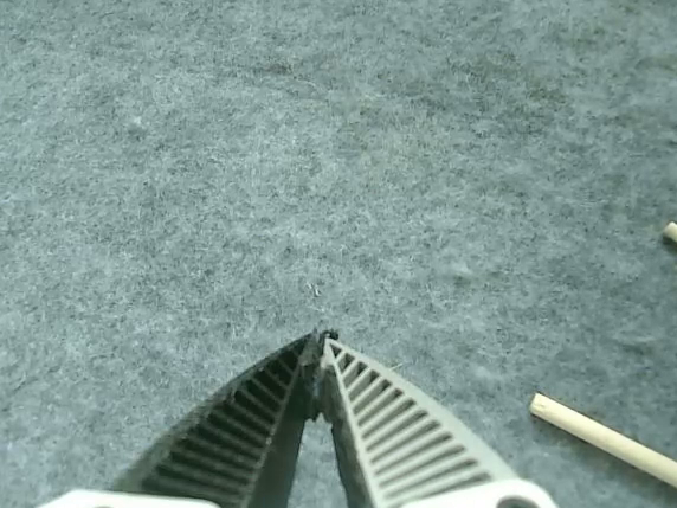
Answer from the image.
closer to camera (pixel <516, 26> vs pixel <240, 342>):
pixel <240, 342>
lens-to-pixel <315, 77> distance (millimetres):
199
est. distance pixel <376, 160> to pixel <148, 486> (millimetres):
130
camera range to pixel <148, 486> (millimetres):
76
